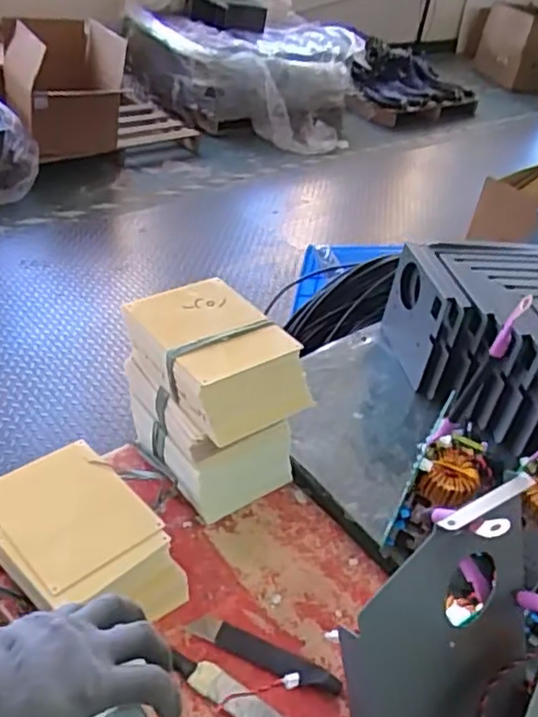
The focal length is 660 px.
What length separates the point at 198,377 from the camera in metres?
0.606

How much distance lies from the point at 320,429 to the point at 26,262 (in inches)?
84.25

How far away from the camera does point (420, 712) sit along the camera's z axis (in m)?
0.451

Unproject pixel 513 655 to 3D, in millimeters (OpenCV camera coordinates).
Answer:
(182, 222, 496)

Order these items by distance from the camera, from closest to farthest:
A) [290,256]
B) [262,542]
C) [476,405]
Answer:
[262,542]
[476,405]
[290,256]

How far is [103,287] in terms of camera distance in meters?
2.670

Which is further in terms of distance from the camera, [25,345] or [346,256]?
[25,345]

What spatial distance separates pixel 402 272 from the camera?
38.02 inches

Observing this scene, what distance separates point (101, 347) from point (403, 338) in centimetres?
150.7

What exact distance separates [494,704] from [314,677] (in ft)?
0.533

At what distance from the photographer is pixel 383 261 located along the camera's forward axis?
1.454m

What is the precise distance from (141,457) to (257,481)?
0.142m

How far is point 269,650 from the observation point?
61.9cm

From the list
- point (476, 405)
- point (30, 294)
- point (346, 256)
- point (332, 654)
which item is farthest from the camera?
point (30, 294)

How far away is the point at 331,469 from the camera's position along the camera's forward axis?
799mm

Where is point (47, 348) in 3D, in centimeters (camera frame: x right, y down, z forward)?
(-76.5, -3.6, 225.5)

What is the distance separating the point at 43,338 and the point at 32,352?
0.081 metres

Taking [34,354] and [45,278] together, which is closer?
[34,354]

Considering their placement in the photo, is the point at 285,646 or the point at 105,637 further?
the point at 285,646

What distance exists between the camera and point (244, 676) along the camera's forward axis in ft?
1.944

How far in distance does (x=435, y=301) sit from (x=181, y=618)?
505 mm

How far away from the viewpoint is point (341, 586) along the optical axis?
0.680 meters

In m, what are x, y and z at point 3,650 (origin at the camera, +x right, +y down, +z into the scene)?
(-0.154, 0.170, 0.380)
